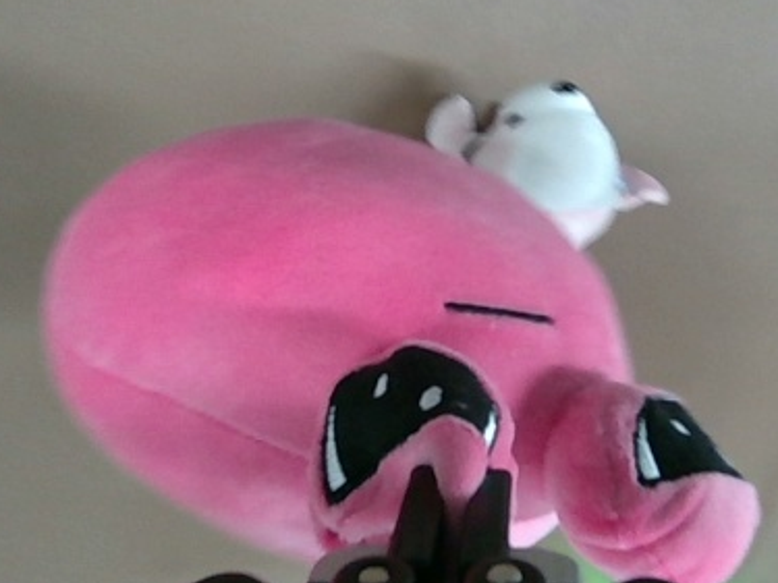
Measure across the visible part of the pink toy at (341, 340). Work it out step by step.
Actual size ~ 15.3 cm
Endpoints: (45, 316), (628, 365)
Size in pixels = sqrt((628 - 45)**2 + (365 - 316)**2) = 585 px
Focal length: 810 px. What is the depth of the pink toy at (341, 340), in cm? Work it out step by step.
Distance = focal length * actual size / size in pixels = 810 * 15.3 / 585 = 21.2 cm
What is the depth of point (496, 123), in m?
0.51
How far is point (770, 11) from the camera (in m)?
0.74
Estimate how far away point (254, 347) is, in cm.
20.0
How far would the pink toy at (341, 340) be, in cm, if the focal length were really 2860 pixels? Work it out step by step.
Distance = focal length * actual size / size in pixels = 2860 * 15.3 / 585 = 74.8 cm
